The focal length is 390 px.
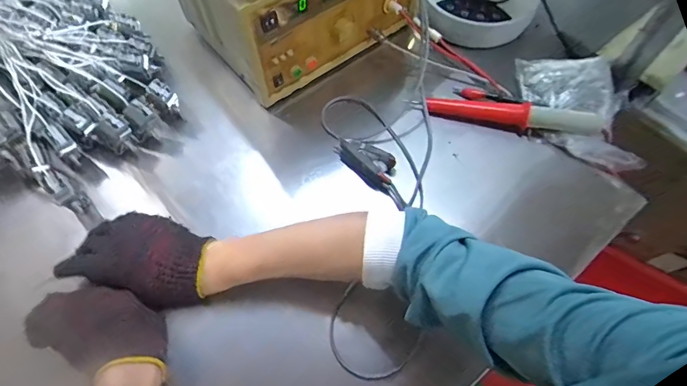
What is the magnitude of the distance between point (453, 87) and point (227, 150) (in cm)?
36.4

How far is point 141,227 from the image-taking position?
46.7 cm

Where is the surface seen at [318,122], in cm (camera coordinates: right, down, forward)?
(-3.8, -10.7, 59.5)

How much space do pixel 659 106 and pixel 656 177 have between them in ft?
0.472

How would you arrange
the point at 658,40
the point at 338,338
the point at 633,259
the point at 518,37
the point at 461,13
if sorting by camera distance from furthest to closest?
the point at 633,259 > the point at 518,37 > the point at 461,13 > the point at 658,40 > the point at 338,338

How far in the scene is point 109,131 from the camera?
532mm

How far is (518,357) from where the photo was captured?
292mm

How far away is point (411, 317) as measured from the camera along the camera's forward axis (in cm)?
34.6

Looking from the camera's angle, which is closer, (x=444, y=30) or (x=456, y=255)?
(x=456, y=255)

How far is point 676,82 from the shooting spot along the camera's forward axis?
0.711 m

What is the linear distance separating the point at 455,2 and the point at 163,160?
20.58 inches

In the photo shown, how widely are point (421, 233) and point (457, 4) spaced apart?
0.455m

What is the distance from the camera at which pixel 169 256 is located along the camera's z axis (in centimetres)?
44.6

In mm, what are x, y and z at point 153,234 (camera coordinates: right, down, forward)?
(-223, 49, 459)

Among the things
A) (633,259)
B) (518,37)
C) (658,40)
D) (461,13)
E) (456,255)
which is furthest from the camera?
(633,259)

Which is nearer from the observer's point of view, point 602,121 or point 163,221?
point 163,221

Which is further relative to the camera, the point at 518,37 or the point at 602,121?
the point at 518,37

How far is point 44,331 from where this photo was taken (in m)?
0.386

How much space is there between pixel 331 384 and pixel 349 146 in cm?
32.1

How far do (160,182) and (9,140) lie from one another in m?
0.206

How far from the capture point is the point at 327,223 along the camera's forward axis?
40.8cm

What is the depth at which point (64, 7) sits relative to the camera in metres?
0.633

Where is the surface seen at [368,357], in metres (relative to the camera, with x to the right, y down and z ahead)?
(0.028, 0.185, 0.440)
